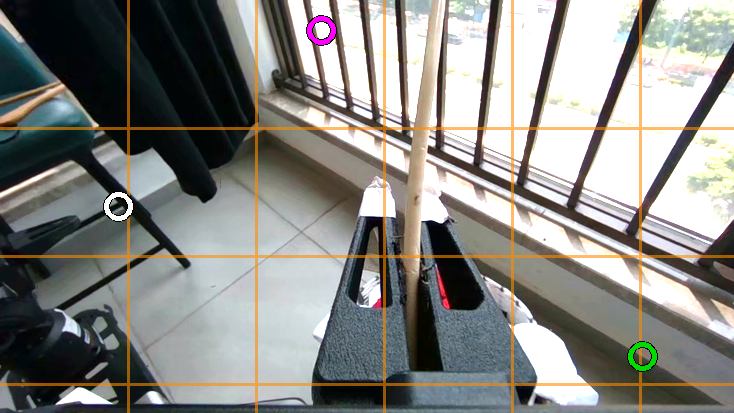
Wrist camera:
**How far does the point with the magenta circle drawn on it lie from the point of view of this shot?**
47.8 in, roughly.

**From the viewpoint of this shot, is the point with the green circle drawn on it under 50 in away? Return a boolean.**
True

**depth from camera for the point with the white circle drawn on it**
About 54.8 in.

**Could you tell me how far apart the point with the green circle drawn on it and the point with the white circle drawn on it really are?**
Around 66.3 in.

